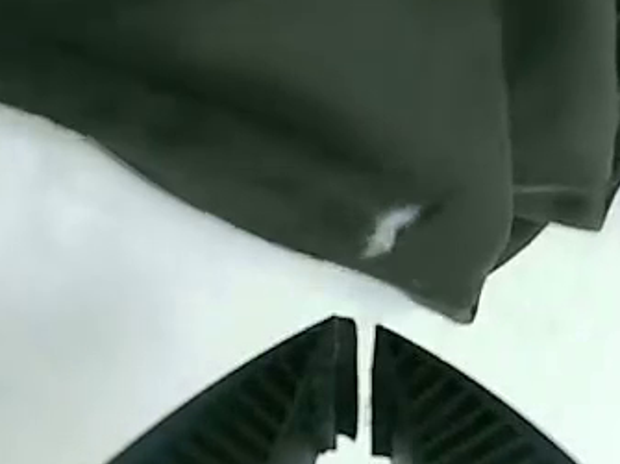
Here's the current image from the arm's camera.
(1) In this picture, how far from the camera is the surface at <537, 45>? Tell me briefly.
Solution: Looks like 0.158 meters.
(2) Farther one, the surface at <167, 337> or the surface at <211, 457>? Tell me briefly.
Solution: It would be the surface at <167, 337>.
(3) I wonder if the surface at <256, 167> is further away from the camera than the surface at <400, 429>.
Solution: Yes.
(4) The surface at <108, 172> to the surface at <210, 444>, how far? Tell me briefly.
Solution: Straight line: 0.092 meters.
